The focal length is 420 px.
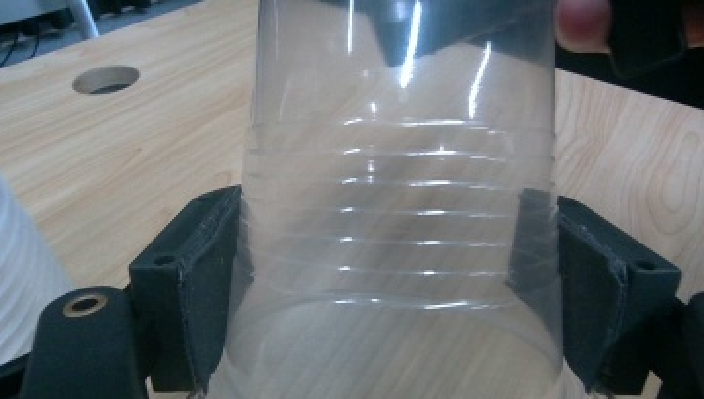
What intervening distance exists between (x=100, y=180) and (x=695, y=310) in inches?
10.61

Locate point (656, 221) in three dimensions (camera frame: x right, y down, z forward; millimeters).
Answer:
(168, 12, 237)

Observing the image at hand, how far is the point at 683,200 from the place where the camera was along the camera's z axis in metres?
0.250

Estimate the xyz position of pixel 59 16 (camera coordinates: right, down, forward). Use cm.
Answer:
(-122.8, -76.8, 173.5)

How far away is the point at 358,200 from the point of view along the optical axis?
0.079 metres

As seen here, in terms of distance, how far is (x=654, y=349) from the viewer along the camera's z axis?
7.3 cm

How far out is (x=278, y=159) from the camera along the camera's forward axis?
83mm

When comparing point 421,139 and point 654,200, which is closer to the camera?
point 421,139

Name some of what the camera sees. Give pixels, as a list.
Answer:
- clear cup (397,212)

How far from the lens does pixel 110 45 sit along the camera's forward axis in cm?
37.9

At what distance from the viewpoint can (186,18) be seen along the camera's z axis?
1.422ft

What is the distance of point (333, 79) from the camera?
79 millimetres

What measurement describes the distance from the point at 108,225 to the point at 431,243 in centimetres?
19.9

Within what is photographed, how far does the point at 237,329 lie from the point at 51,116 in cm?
29.1

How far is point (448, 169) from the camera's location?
7.9cm

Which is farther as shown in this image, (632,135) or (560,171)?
(632,135)

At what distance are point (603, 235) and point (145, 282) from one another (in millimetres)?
84

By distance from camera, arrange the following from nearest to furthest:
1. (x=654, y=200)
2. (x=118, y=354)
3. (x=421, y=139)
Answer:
(x=118, y=354) → (x=421, y=139) → (x=654, y=200)
